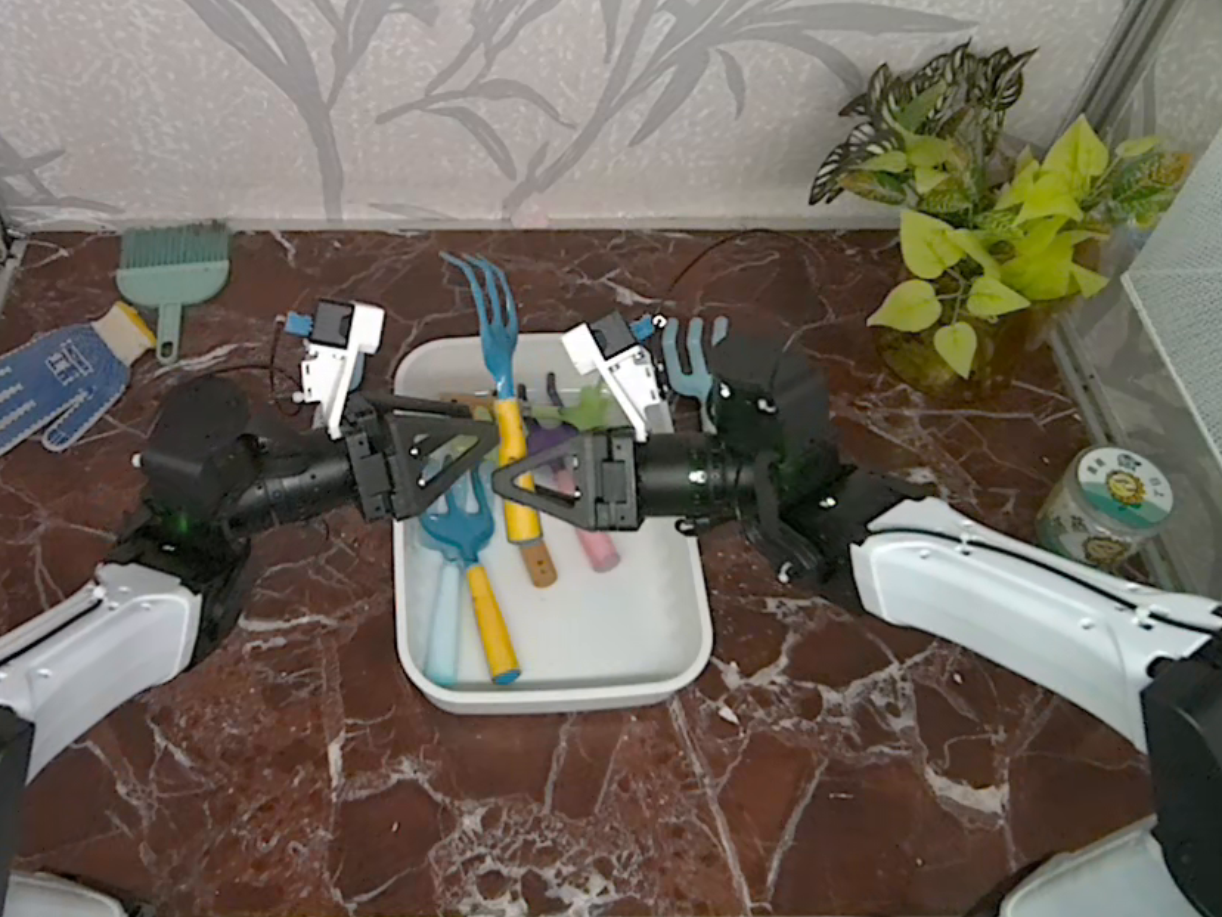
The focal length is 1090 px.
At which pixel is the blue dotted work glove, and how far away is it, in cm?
(73, 374), 109.9 cm
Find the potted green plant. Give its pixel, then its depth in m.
(1001, 232), 0.902 m
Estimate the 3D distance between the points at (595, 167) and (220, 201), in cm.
42.8
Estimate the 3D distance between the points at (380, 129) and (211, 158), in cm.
19.5
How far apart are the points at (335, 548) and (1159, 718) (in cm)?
66.6
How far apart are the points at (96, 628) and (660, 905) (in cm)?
48.5
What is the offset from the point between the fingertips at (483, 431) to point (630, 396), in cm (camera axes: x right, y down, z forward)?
10.0, -2.6, -2.2
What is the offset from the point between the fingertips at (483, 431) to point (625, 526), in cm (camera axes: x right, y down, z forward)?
8.9, 5.3, -6.8
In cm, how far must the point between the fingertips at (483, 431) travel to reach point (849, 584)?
25.9
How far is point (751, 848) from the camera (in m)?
0.818
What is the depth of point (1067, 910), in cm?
59.6
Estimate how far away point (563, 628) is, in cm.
92.8
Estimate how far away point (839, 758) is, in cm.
86.3
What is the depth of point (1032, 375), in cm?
108.5
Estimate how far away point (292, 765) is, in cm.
85.6
